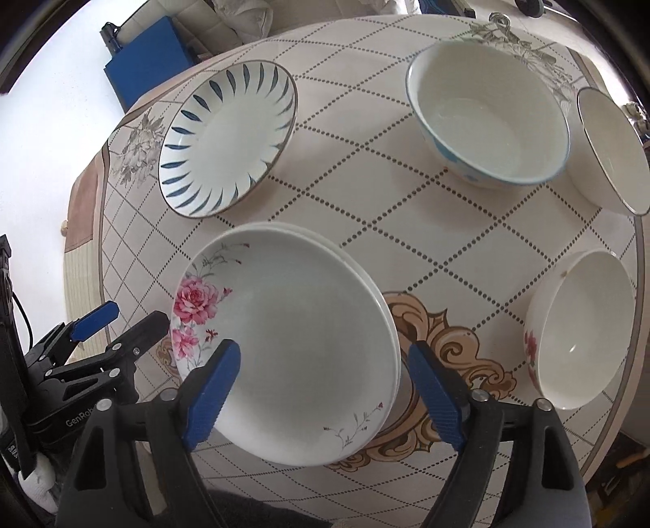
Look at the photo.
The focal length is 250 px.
Where along the depth axis is pixel (418, 205), counting from the camera, in m? Tell me briefly.
Answer:
I'd estimate 0.173 m.
I need the actual distance from pixel (367, 393) to pixel (418, 205), not the on-screen one. [m] Tell me briefly.
Answer:
Roughly 0.141 m in a straight line.
If I'm looking through this camera, how far away is pixel (367, 393), in m? Tell me briefly.
Answer:
About 0.158 m from the camera.
I'm trying to tell which is farther from the camera, pixel (385, 358) or pixel (253, 442). Tell me briefly.
Answer:
Pixel (253, 442), I'd say.
Check whether the distance from the camera to pixel (124, 312) is below 0.64 m. Reply YES or NO.
Answer:
YES
Camera distance of pixel (219, 377), in m? Tell me briefly.
Answer:
The camera is 0.090 m from pixel (219, 377).
Give an estimate of the distance between pixel (253, 442) and pixel (219, 377). [m] Tell me briefly.
Answer:
Around 0.147 m.
how far apart pixel (176, 249) and pixel (385, 358)
[m] Tell me briefly.
Answer:
The distance is about 0.246 m.
